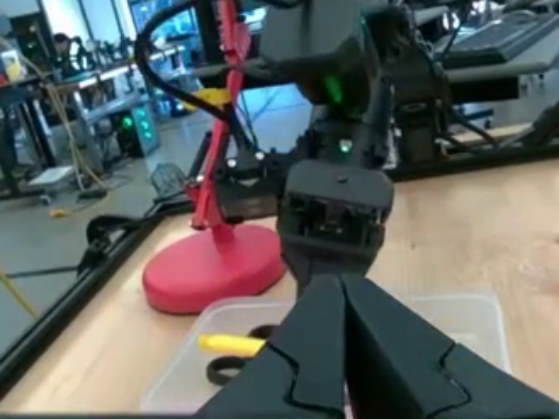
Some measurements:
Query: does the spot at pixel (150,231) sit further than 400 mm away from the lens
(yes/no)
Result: Yes.
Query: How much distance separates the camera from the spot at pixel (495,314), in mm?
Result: Maybe 408 mm.
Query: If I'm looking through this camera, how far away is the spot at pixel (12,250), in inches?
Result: Roughly 137.6 in from the viewpoint.
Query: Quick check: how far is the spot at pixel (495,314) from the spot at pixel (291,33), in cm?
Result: About 25.4 cm, straight-line.
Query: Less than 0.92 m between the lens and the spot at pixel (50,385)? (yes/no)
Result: Yes.
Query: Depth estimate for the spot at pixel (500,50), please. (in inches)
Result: It's 39.0 in away.
